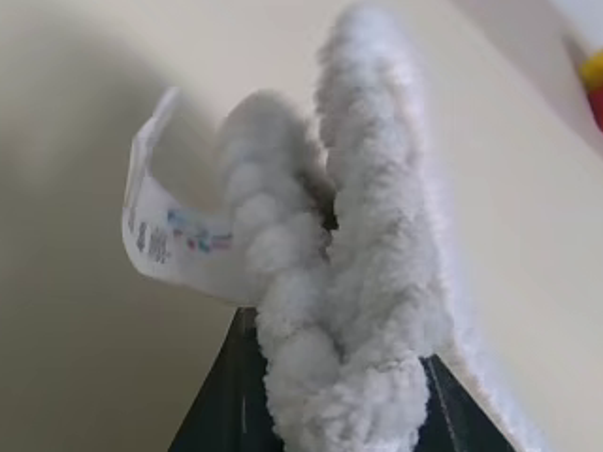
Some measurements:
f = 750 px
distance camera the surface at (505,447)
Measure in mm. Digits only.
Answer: 66
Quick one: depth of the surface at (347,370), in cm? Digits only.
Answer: 6.7
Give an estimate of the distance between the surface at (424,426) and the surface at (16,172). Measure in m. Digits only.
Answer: 0.100
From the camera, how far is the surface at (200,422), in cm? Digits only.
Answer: 6.6
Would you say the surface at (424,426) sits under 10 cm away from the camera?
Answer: yep
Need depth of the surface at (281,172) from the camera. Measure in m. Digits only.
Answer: 0.092
